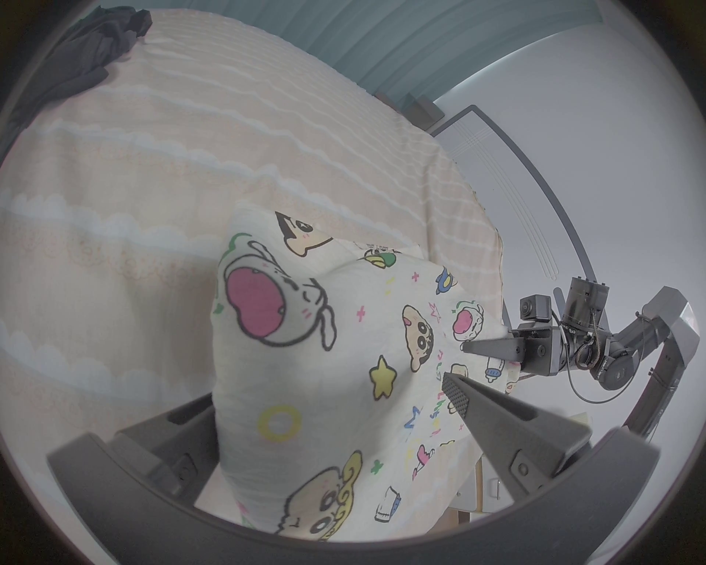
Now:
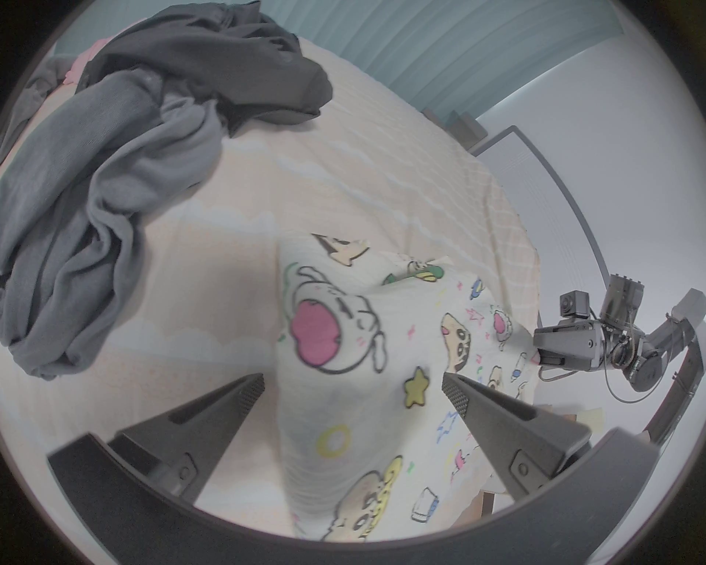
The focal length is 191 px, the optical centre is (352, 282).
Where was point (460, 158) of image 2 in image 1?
[401, 128]
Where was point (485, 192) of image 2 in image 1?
[428, 161]
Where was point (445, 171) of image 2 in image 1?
[355, 123]
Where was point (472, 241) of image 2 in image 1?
[366, 192]
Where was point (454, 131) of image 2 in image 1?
[408, 114]
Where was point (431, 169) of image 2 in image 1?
[316, 110]
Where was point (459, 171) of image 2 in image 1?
[395, 138]
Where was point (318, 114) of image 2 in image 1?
out of view
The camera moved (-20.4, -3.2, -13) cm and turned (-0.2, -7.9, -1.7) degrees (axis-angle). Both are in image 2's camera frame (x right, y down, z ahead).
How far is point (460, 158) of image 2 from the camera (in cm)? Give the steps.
Match in image 1: (401, 128)
Lens distortion: too large to triangulate
Depth ≈ 71.5 cm
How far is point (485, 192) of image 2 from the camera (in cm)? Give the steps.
Match in image 1: (428, 161)
Lens distortion: too large to triangulate
Depth ≈ 64.7 cm
